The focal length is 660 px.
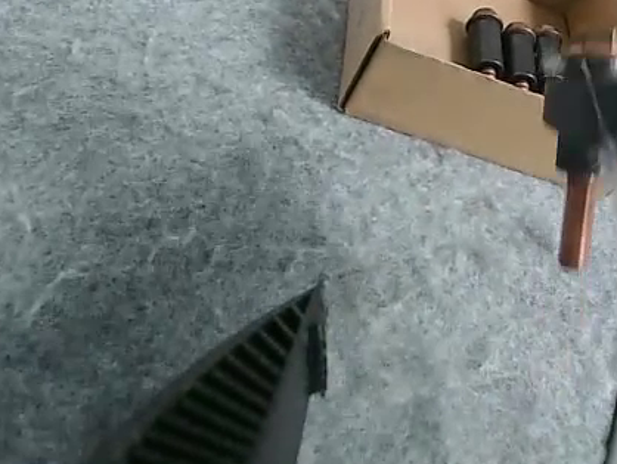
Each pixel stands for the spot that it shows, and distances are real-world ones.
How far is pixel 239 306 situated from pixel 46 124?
9.9cm

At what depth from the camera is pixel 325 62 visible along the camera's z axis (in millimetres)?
322

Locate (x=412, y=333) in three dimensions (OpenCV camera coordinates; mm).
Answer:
(40, 39, 257)

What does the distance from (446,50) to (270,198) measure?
15.0cm

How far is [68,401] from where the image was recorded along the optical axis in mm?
209

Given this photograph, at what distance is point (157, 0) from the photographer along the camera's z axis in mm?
308

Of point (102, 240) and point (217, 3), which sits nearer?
point (102, 240)

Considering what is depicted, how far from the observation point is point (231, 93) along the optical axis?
0.958ft

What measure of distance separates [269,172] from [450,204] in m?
0.09

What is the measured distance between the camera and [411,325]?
0.26 metres

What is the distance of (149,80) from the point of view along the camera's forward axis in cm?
28.2

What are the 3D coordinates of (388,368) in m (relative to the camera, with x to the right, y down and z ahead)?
(0.030, 0.050, 0.246)

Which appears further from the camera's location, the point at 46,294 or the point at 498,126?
the point at 498,126

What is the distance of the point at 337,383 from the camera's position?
237 mm

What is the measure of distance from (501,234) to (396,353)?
86mm

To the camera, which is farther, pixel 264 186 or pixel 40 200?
pixel 264 186

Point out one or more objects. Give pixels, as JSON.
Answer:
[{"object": "copper shank", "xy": [576, 222]}]

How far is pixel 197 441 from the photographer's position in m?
0.09
